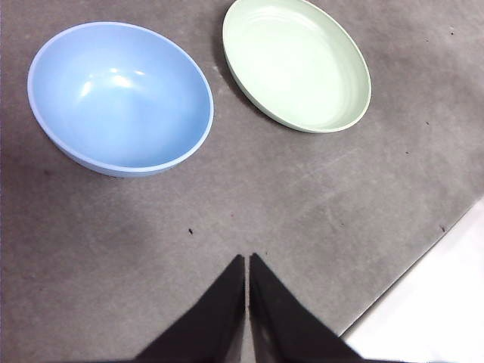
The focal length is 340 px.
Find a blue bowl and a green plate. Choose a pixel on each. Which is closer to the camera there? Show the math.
Blue bowl: pixel (122, 95), depth ≈ 31.5 cm
Green plate: pixel (296, 63), depth ≈ 43.6 cm
Compare the depths: 31.5 < 43.6
Answer: blue bowl
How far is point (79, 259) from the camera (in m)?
0.260
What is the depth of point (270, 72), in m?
0.410
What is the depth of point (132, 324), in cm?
25.8
